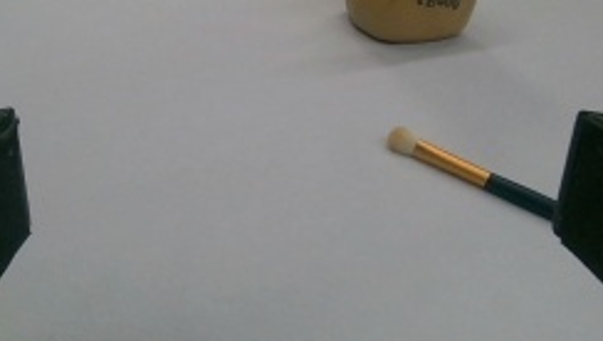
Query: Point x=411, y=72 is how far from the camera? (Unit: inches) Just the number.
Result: 13.0
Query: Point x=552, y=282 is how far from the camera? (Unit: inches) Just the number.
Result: 8.5
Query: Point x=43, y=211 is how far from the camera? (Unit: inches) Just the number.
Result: 8.1
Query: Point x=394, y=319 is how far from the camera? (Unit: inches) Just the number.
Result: 7.6
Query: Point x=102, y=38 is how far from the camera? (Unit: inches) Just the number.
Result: 12.6
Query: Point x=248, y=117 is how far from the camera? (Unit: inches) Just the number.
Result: 10.8
